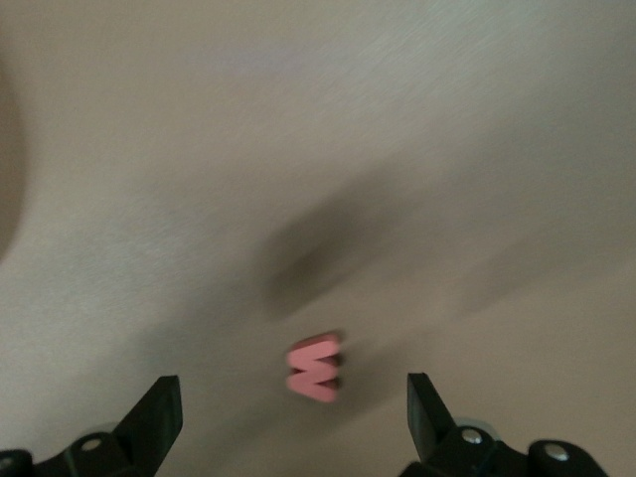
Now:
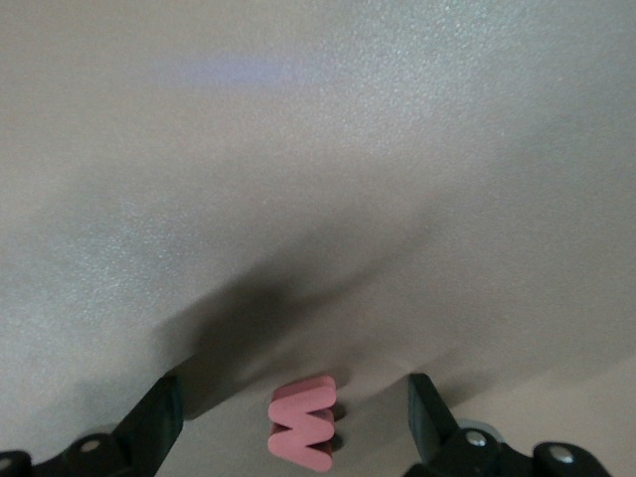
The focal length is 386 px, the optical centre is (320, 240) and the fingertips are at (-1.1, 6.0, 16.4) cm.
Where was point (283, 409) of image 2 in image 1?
[297, 357]
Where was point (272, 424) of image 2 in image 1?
[289, 368]
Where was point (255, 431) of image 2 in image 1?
[275, 371]
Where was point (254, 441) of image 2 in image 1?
[274, 379]
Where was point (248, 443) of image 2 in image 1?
[269, 380]
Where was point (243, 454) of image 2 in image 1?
[265, 389]
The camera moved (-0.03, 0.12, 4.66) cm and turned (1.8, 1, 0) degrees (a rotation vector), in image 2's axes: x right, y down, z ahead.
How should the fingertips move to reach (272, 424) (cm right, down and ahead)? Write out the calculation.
Match in image 1: (289, 368)
Lens distortion: small
With the camera's turn undone = (289, 368) rotated by (-1.8, -1, 0) degrees = (282, 382)
Disparity in y = 382 - 424 = -42 px
Pixels from centre = 382 - 240 = 142 px
Depth = (focal length * move down - pixels from centre * move ahead) / disparity = (386 * 0.12 - 142 * 4.66) / (-42) = (46.32 - 661.72) / (-42) = -615.4 / (-42) = 14.7 cm
Right of the camera = (x - centre x) * depth / focal length = (272 - 320) * 14.7 / 386 = -1.8 cm
Down from the camera = (y - centre y) * depth / focal length = (424 - 240) * 14.7 / 386 = 7.0 cm
From the fingertips = (right, down, depth) - fingertips = (-1.8, 7.0, 14.7) - (-1.1, 6.0, 16.4) = (-0.7, 1.0, -1.7) cm
Would the fingertips close on that exact spot? yes
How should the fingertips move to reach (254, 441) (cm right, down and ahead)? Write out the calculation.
Match in image 1: (274, 379)
Lens distortion: small
With the camera's turn undone = (274, 379) rotated by (-1.8, -1, 0) degrees = (267, 393)
Disparity in y = 393 - 441 = -48 px
Pixels from centre = 393 - 240 = 153 px
Depth = (focal length * move down - pixels from centre * move ahead) / disparity = (386 * 0.12 - 153 * 4.66) / (-48) = (46.32 - 712.98) / (-48) = -666.66 / (-48) = 13.9 cm
Right of the camera = (x - centre x) * depth / focal length = (254 - 320) * 13.9 / 386 = -2.4 cm
Down from the camera = (y - centre y) * depth / focal length = (441 - 240) * 13.9 / 386 = 7.2 cm
From the fingertips = (right, down, depth) - fingertips = (-2.4, 7.2, 13.9) - (-1.1, 6.0, 16.4) = (-1.3, 1.2, -2.5) cm
Would the fingertips close on that exact spot? maybe
